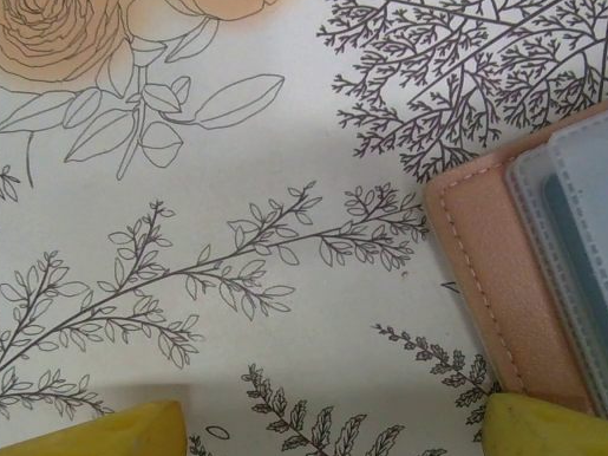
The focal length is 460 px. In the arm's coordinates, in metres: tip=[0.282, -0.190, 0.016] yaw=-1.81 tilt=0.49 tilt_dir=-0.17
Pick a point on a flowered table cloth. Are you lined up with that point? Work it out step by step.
Flowered table cloth: pixel (193, 156)
Where the gripper would land: (335, 416)
Error right in the image ≈ -0.029 m
Error up in the image ≈ 0.056 m
Image right, in the arm's axes = (cos(yaw), sin(yaw)) = (cos(-1.81), sin(-1.81)) = (-0.237, -0.972)
Image up, in the arm's axes = (-sin(yaw), cos(yaw)) = (0.972, -0.237)
Move = error right × image right + error up × image up = -0.029 × (-0.237, -0.972) + 0.056 × (0.972, -0.237) = (0.061, 0.015) m
Target = tip + move = (0.282, -0.190) + (0.061, 0.015) = (0.343, -0.175) m
Length of the move = √(0.061² + 0.015²) = 0.063 m
Lined up (within 0.02 m)? 0.063 ≥ 0.02, so no
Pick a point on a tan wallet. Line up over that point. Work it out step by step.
Tan wallet: pixel (476, 221)
Where the gripper would land: (335, 416)
Error right in the image ≈ 0.028 m
Error up in the image ≈ 0.040 m
Image right, in the arm's axes = (cos(yaw), sin(yaw)) = (cos(-1.81), sin(-1.81)) = (-0.237, -0.972)
Image up, in the arm's axes = (-sin(yaw), cos(yaw)) = (0.972, -0.237)
Move = error right × image right + error up × image up = 0.028 × (-0.237, -0.972) + 0.040 × (0.972, -0.237) = (0.032, -0.037) m
Target = tip + move = (0.282, -0.190) + (0.032, -0.037) = (0.314, -0.227) m
Length of the move = √(0.032² + (-0.037)²) = 0.049 m
Lined up before moving (within 0.02 m)? 0.049 ≥ 0.02, so no
